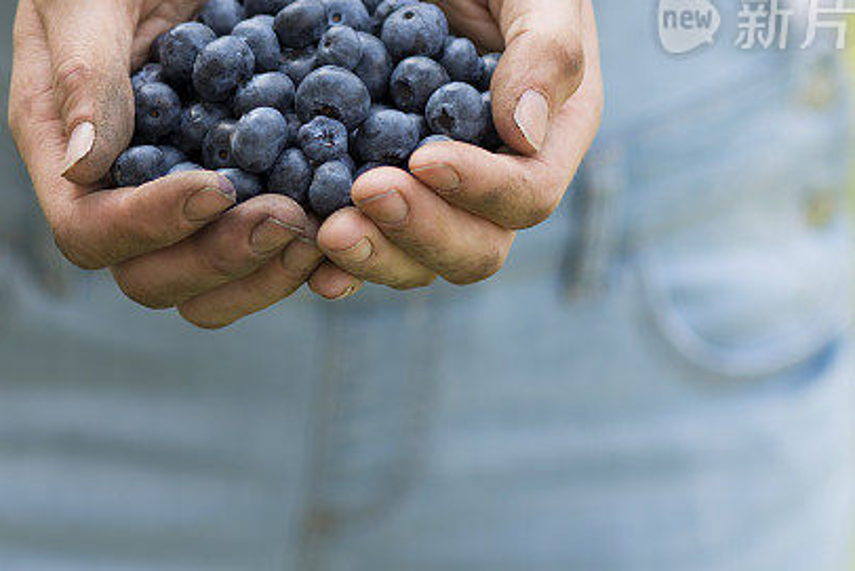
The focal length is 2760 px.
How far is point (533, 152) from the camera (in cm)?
79.2
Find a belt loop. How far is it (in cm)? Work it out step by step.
Pixel: (594, 222)
Edge pixels: (580, 300), (609, 144)
Size in pixels = √((609 − 580)² + (300 − 144)²) = 159 px
Physical size ≈ 5.4 cm
Distance = focal length × physical size ÷ size in pixels = 2760 × 5.4 ÷ 159 = 93.7 cm
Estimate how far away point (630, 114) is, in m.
0.951
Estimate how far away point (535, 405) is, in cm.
95.9
